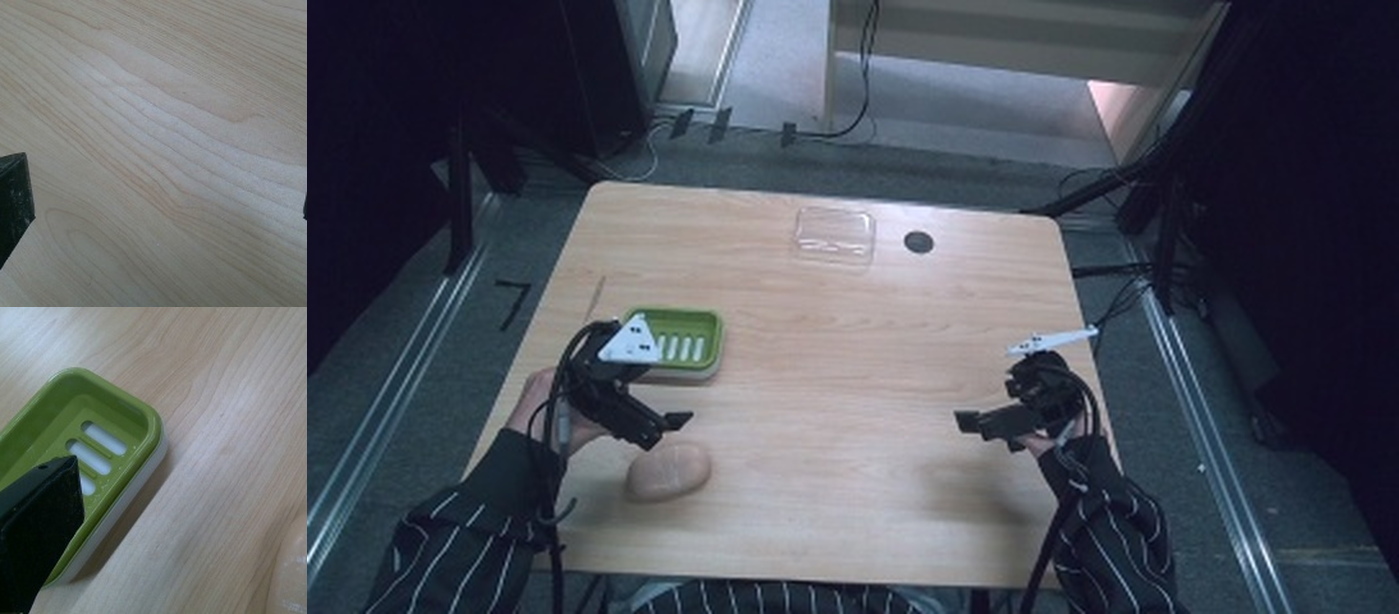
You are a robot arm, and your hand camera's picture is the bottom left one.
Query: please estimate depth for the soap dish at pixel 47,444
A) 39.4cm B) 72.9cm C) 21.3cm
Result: C)
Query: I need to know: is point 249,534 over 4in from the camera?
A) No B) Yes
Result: B)
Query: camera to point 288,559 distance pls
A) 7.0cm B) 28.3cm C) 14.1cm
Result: C)
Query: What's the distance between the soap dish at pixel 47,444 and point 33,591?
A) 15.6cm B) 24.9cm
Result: A)
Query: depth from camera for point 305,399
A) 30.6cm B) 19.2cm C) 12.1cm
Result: B)
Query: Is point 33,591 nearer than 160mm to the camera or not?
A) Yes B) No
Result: A)
